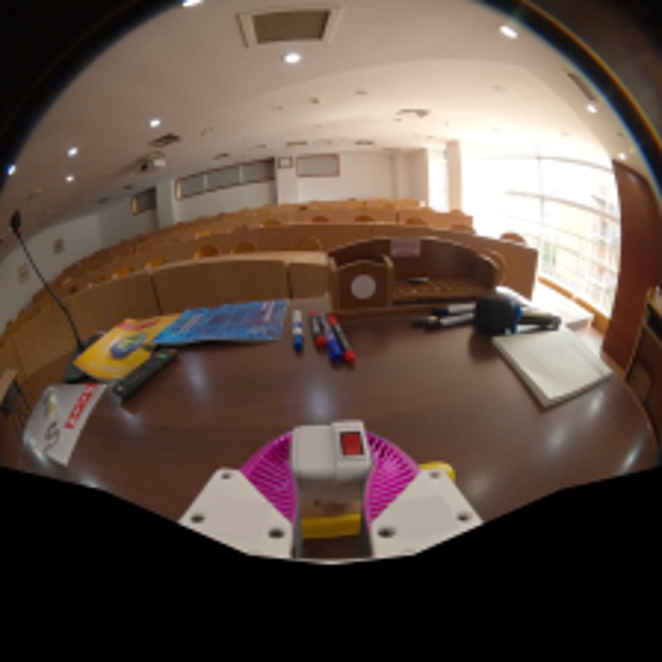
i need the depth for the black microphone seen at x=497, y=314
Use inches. 16.2 inches.
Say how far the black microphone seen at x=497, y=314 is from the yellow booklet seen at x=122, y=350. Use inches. 30.5 inches.
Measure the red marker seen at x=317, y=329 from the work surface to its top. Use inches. 0.6 inches.
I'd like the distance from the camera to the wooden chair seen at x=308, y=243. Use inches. 96.2 inches.
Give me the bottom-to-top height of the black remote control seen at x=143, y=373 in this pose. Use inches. 1.0 inches.
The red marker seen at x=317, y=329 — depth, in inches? 18.0 inches.
